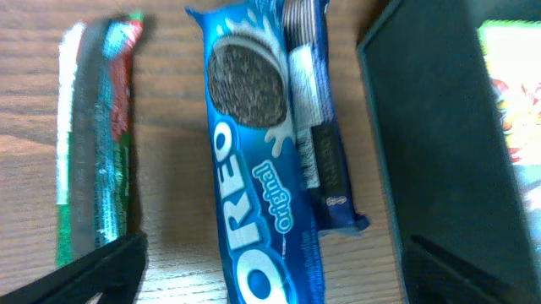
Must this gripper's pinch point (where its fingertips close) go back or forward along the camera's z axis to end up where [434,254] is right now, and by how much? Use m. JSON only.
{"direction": "back", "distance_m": 0.017}

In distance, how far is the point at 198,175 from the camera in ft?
0.506

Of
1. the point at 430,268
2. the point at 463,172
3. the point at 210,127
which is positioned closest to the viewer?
the point at 430,268

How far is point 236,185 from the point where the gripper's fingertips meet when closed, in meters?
0.035

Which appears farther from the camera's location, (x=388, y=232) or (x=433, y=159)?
(x=388, y=232)

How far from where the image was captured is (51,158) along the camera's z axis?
14.7 centimetres

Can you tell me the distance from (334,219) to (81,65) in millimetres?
141

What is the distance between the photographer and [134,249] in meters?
0.089

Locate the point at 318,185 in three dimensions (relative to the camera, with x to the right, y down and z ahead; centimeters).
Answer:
(2.2, 1.6, 13.3)

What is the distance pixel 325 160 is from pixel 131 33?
0.119 metres

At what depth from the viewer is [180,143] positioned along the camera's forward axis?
156 mm

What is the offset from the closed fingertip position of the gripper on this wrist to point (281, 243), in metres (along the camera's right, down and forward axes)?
(0.005, 0.005, 0.020)

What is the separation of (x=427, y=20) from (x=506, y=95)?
7.6 cm

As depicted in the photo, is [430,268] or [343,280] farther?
[343,280]

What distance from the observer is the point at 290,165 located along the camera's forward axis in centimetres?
12.1

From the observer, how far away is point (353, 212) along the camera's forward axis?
13.3 centimetres

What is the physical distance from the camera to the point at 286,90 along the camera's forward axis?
12.9 cm

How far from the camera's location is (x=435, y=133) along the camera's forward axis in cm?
12.0

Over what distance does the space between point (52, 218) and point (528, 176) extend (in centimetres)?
24.8

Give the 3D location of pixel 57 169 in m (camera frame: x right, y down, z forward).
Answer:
(-0.117, 0.009, 0.147)

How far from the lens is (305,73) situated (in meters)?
0.138

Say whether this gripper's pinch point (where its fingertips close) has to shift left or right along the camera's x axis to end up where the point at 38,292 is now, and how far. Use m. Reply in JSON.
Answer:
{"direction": "left", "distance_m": 0.048}

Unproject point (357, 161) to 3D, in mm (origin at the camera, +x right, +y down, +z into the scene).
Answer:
(51, 6, 165)

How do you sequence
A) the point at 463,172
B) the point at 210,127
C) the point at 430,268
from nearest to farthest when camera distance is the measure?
the point at 430,268 → the point at 463,172 → the point at 210,127

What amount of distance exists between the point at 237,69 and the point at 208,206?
7.6 cm

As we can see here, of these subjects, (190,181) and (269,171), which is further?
(190,181)

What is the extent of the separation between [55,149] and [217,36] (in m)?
0.109
